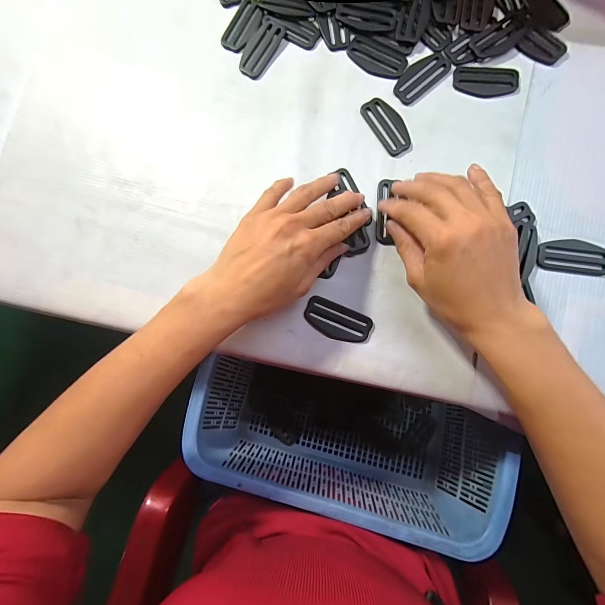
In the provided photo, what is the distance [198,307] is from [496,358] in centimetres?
20.9

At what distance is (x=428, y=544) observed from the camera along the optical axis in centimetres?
30.8

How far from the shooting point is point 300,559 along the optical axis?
0.769ft

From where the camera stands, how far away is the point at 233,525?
1.030ft

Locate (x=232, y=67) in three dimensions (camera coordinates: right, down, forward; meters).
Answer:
(-0.071, -0.237, 0.309)

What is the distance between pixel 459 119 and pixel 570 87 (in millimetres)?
105

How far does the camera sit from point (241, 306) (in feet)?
0.713

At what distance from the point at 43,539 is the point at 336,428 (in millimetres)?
327

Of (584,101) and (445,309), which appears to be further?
(584,101)

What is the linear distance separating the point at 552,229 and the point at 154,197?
368 millimetres

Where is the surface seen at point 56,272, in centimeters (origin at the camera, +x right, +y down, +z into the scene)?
(-23.7, -2.9, 29.4)

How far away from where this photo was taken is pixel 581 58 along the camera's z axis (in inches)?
11.34

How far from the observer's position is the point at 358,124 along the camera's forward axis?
294 mm

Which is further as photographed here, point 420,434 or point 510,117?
point 420,434

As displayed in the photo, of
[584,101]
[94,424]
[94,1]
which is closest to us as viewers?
[94,424]

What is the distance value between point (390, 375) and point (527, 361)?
100 mm

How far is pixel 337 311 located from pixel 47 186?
0.318 meters

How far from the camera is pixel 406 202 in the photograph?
237 mm

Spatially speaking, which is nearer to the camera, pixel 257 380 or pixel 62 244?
pixel 62 244

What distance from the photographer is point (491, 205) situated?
225mm

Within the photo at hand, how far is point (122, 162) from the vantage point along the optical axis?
12.02 inches

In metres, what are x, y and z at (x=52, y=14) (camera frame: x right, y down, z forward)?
(-0.276, -0.317, 0.338)

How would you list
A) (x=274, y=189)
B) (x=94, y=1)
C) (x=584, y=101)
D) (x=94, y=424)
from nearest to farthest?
1. (x=94, y=424)
2. (x=274, y=189)
3. (x=584, y=101)
4. (x=94, y=1)
